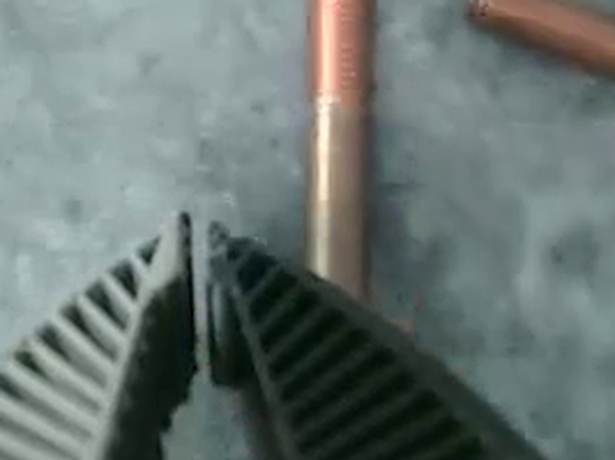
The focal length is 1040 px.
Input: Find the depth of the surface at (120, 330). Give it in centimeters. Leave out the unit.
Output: 11.0
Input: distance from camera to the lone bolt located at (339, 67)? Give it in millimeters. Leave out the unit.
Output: 149
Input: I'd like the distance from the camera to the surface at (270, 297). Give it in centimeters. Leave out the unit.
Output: 12.0
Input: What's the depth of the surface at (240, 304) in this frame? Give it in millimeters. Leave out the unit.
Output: 118
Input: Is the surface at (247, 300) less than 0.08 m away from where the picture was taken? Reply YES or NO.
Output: NO
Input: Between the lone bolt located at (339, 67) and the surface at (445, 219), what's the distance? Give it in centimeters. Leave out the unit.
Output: 2.7
